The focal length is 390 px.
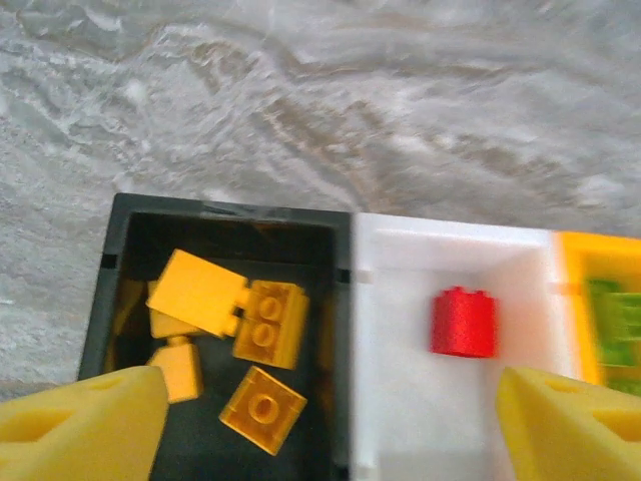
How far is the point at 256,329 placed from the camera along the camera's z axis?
0.742 feet

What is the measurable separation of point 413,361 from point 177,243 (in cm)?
17.1

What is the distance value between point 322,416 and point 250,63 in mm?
269

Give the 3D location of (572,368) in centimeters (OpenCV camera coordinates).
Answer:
(13.0, 6.7, 20.4)

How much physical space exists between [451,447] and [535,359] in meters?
0.085

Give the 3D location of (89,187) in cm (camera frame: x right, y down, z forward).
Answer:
(-16.2, -3.6, 26.7)

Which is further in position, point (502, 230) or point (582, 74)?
point (582, 74)

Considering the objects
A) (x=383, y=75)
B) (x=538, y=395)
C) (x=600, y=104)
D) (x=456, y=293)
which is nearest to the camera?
(x=538, y=395)

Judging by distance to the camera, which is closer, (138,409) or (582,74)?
(138,409)

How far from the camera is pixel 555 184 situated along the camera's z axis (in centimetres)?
33.6

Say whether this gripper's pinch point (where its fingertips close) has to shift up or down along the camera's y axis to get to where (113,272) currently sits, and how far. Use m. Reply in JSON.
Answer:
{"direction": "up", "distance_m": 0.021}

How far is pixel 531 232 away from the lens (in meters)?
0.225

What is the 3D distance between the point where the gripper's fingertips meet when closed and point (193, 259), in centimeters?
13.0

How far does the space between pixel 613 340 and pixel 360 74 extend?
0.919ft

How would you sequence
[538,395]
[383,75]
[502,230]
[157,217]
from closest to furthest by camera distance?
[538,395] < [157,217] < [502,230] < [383,75]

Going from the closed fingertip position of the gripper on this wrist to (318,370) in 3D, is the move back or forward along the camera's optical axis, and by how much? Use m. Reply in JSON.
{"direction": "forward", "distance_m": 0.127}

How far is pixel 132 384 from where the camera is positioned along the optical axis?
3.13 inches

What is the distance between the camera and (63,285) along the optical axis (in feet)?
0.809

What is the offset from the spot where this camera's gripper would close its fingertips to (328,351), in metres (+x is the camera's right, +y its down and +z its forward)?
(0.000, 0.020, 0.105)

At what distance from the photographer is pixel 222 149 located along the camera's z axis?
0.958 ft

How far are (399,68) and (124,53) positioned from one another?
0.224m

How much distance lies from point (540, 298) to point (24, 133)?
13.84 inches

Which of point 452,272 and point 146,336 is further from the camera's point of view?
point 452,272

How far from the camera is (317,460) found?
202 millimetres

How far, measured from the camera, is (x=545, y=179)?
335mm

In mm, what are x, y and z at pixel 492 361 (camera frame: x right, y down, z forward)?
(112, 80, 261)

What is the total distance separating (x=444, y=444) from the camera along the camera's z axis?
0.839 ft
